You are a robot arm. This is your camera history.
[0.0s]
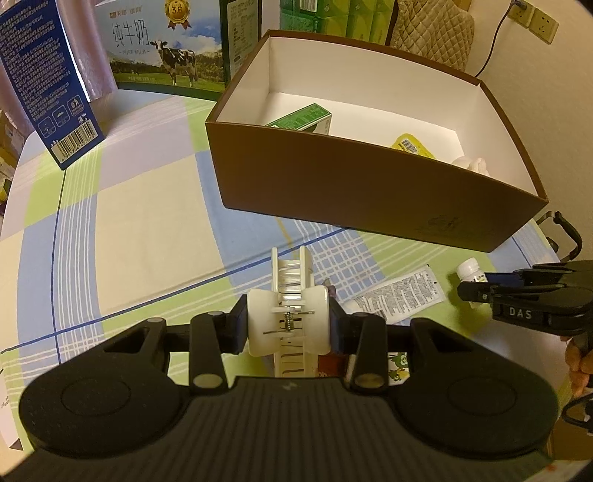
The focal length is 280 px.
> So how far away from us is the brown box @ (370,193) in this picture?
23.8 cm
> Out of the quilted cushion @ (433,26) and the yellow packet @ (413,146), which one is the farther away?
The quilted cushion
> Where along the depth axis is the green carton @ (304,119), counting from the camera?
29.4 cm
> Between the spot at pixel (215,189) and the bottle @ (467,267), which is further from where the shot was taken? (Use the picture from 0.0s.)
The spot at pixel (215,189)
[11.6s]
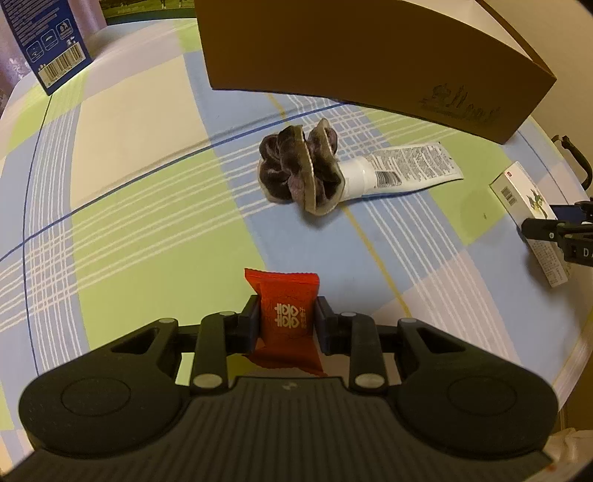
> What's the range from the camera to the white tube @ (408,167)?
20.6 cm
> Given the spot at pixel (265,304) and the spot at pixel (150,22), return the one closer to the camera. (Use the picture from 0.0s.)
The spot at pixel (265,304)
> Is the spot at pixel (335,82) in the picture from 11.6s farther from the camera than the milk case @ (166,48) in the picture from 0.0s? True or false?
False
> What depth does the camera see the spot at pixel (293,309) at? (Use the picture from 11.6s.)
13.7 cm
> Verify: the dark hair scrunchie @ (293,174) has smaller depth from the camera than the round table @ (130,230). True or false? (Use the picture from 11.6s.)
True
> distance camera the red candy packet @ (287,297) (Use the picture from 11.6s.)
14.0 cm
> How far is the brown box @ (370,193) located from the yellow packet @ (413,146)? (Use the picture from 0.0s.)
17.5 cm
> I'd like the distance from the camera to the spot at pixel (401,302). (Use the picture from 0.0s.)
24.7 cm
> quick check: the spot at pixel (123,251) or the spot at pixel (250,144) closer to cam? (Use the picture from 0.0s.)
The spot at pixel (250,144)
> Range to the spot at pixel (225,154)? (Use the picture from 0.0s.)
22.4 cm
